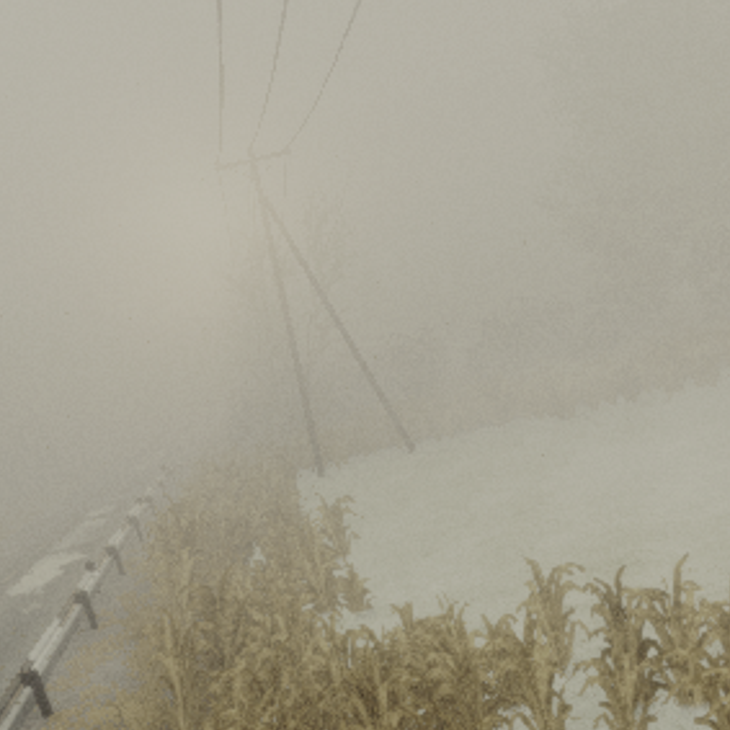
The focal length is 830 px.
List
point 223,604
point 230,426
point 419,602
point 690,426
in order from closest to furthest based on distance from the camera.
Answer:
1. point 223,604
2. point 419,602
3. point 690,426
4. point 230,426

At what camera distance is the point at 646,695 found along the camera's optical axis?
9.31 metres

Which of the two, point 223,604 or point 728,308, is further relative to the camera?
point 728,308

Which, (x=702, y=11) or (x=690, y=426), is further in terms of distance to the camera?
(x=702, y=11)

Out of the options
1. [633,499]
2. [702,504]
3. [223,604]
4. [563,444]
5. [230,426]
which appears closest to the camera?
[223,604]

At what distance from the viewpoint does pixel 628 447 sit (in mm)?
24437

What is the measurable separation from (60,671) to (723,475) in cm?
1500

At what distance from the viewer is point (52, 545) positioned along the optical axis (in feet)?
99.0

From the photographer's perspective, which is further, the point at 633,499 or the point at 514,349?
the point at 514,349

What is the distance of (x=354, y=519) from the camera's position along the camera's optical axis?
969 inches

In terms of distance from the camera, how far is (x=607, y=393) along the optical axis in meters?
30.9

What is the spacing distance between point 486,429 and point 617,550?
17558 mm

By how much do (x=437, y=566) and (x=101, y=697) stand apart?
795cm

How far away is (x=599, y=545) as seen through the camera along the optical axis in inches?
657

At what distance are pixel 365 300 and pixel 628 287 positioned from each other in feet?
72.3
